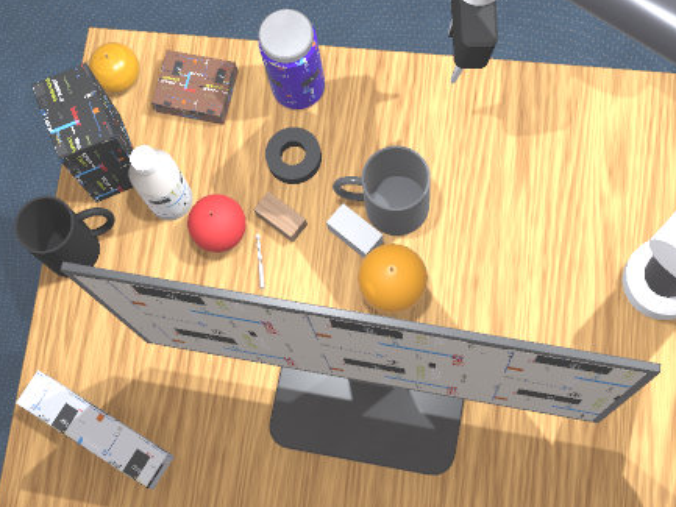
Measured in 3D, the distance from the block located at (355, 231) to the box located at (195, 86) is 0.28 meters.
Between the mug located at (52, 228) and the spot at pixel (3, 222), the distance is 0.93 meters.
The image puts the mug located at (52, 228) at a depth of 1.37 meters.
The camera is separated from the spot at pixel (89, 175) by 1.31 meters.
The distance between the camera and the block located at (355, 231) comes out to 1.33 meters.
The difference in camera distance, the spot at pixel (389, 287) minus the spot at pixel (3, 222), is -0.98 meters.
